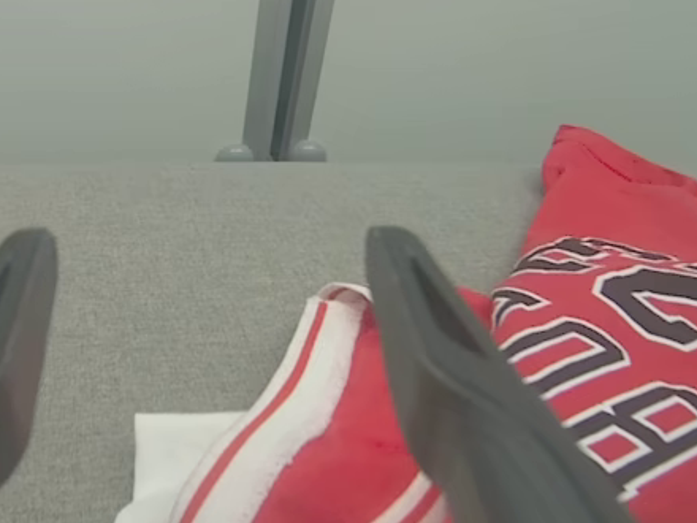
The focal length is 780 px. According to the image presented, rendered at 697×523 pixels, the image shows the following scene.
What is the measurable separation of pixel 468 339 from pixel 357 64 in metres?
0.697

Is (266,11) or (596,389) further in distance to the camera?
(266,11)

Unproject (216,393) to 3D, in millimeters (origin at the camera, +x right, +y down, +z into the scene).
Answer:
(-47, 46, 280)

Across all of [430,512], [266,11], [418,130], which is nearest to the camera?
[430,512]

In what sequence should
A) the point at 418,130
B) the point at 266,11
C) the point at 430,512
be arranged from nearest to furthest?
the point at 430,512, the point at 266,11, the point at 418,130

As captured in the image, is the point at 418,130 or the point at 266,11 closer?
the point at 266,11

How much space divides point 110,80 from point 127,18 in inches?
2.40

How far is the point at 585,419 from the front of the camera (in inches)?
9.32

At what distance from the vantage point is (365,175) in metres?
0.471

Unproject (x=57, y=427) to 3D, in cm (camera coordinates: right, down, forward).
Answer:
(-9.4, 5.4, 25.4)

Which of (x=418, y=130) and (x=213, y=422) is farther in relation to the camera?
(x=418, y=130)

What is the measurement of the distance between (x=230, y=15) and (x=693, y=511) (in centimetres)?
55.7

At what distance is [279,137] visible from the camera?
79.3 centimetres

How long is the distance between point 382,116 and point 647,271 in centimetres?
52.1

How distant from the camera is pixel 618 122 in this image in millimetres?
875

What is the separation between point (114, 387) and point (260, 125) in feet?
1.700

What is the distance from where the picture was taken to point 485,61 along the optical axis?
789mm

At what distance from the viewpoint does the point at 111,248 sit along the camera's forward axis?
1.141 ft

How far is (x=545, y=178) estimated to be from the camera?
474 mm

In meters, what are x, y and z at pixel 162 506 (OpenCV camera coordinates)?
(-0.052, 0.068, 0.226)

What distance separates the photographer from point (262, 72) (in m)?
0.726

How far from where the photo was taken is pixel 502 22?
2.523 ft
